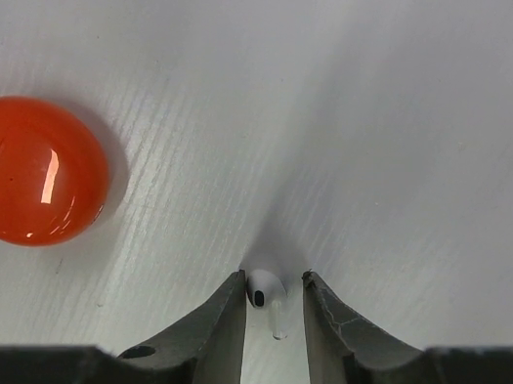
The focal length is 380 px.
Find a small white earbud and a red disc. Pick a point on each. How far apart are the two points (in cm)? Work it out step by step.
Small white earbud: at (265, 287), depth ≈ 15.2 cm
Red disc: at (34, 169), depth ≈ 11.6 cm
Difference across the image ≈ 8.1 cm
Depth difference = 15.2 − 11.6 = 3.6 cm
Straight-line distance = √(difference across the image² + depth difference²) = √(8.1² + 3.6²) = 8.9 cm
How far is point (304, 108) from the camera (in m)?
0.134
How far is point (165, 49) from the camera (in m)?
0.127
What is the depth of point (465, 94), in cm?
13.6
